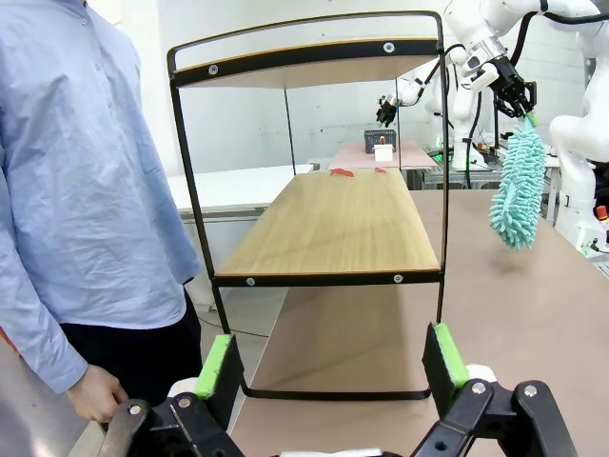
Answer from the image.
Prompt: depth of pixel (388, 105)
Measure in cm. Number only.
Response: 200.4

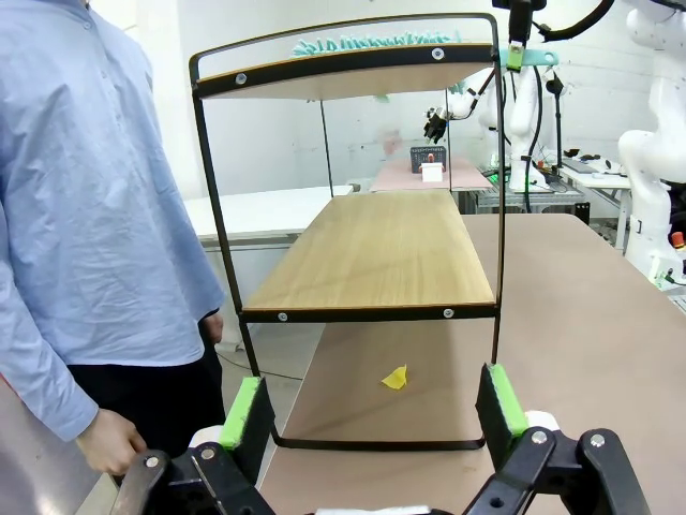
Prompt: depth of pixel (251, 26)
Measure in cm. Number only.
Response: 240.8

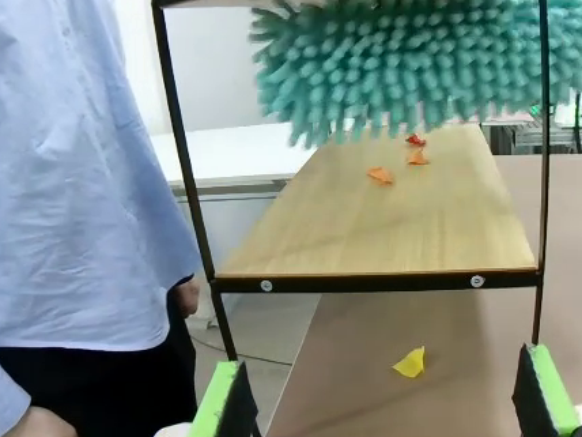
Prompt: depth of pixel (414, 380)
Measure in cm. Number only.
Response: 41.6

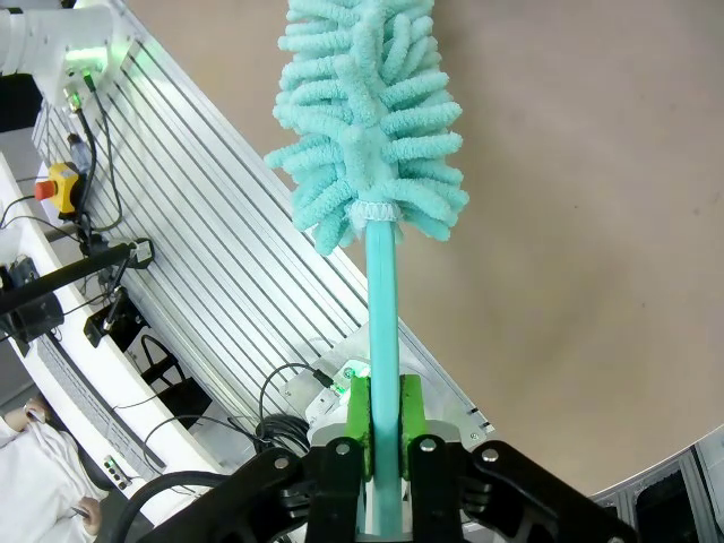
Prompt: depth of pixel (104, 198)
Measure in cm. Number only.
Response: 65.8

